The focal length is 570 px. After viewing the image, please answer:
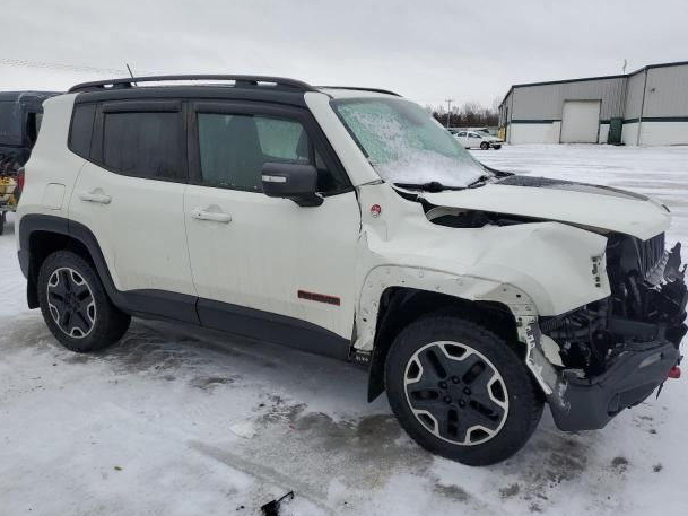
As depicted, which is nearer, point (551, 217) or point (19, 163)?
point (551, 217)

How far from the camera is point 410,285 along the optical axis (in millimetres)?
2826

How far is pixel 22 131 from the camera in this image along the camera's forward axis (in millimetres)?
10910

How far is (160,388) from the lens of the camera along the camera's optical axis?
12.5 feet

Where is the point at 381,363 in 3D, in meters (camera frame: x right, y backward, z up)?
(0.21, -3.17, -0.59)

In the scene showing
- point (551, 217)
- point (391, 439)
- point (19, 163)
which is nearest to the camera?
point (551, 217)

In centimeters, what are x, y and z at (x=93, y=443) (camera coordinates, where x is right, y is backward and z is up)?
(-140, -317, -103)

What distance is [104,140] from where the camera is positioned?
399 cm

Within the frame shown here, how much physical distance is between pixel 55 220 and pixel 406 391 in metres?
2.85

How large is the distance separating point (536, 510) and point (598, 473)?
50cm

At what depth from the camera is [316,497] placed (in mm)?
2734

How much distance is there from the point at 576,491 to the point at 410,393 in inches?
36.4

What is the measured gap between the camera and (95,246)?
401 centimetres

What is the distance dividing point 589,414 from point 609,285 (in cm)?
62

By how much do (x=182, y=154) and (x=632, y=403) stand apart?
294 cm

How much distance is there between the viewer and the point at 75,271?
166 inches

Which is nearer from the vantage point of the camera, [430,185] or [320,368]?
[430,185]

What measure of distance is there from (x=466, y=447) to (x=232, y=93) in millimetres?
2450

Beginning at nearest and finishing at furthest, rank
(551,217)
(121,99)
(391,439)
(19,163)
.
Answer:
(551,217) → (391,439) → (121,99) → (19,163)

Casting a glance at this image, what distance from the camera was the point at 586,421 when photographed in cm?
267

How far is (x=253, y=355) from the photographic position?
4369 millimetres

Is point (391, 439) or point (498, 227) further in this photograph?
point (391, 439)

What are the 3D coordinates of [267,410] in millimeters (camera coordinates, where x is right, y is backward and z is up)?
(-479, -3544, -951)
